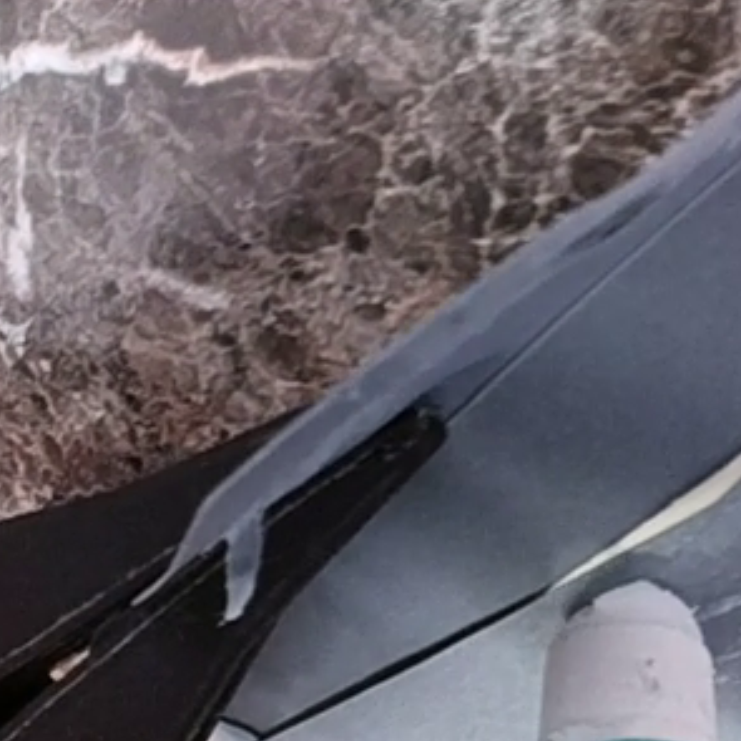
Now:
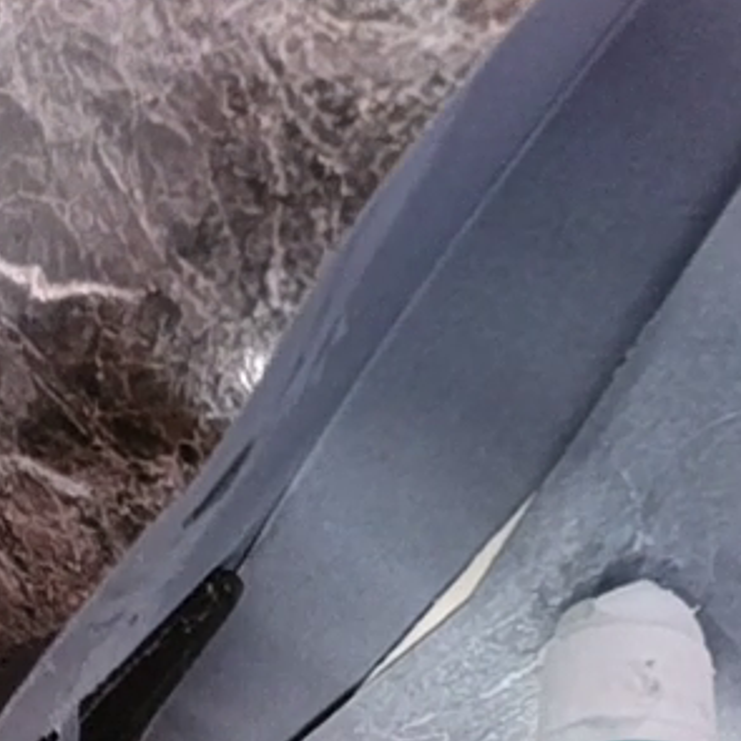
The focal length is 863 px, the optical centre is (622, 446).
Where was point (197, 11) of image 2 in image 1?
out of view
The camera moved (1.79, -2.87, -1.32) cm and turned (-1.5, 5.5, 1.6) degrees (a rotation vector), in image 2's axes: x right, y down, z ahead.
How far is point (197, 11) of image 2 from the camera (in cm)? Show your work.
Same point in image 1: out of view, so can't triangulate
Estimated depth ~ 8.9 cm
